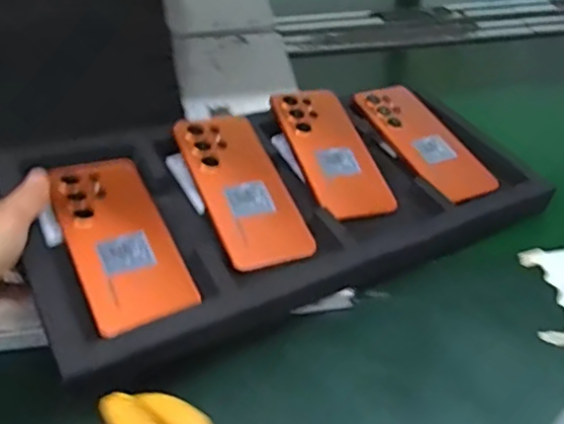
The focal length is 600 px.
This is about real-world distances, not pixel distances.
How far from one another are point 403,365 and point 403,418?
0.044m

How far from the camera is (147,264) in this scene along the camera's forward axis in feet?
1.513

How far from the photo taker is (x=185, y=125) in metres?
0.558

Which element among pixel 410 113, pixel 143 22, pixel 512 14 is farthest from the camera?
pixel 512 14

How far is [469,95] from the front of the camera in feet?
2.656

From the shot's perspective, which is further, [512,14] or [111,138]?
[512,14]

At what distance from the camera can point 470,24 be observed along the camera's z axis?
887 millimetres

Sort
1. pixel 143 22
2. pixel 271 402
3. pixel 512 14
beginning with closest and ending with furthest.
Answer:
pixel 271 402 < pixel 143 22 < pixel 512 14

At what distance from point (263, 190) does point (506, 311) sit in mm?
234

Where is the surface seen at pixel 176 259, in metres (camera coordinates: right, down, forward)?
(-0.083, 0.037, 0.471)

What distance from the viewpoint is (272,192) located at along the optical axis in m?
0.533

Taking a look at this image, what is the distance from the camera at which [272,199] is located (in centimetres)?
52.8

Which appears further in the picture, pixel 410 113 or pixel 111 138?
pixel 410 113

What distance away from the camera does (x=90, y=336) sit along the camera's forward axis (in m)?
0.400

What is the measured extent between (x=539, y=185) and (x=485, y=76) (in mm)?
269

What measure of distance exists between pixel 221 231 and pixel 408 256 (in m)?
0.164

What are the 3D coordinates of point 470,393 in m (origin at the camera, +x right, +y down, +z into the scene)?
(0.146, 0.140, 0.466)

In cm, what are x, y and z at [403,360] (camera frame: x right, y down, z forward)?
(9.9, 12.0, 48.7)

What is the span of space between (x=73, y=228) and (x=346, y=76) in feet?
1.538

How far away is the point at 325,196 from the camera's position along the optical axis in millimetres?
547

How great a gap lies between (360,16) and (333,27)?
0.062 m

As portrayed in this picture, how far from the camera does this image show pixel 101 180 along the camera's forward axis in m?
0.510
